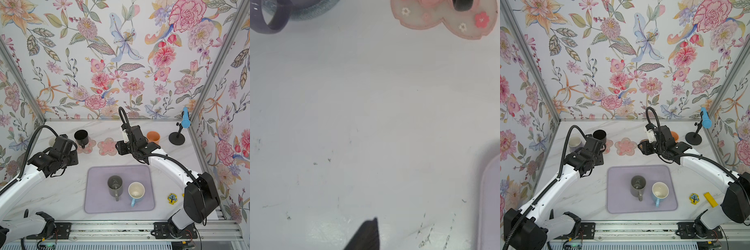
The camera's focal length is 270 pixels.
The pink flower coaster seen at x=409, y=10 is at a depth of 28.6 cm.
Seen from the camera, the spot at pixel x=481, y=102 lies at a depth of 26.8 cm.
Looking at the spot at pixel x=254, y=17 and the spot at pixel x=284, y=191, the one further back is the spot at pixel x=284, y=191.
In camera coordinates, the spot at pixel x=393, y=35 has a depth of 28.8 cm.
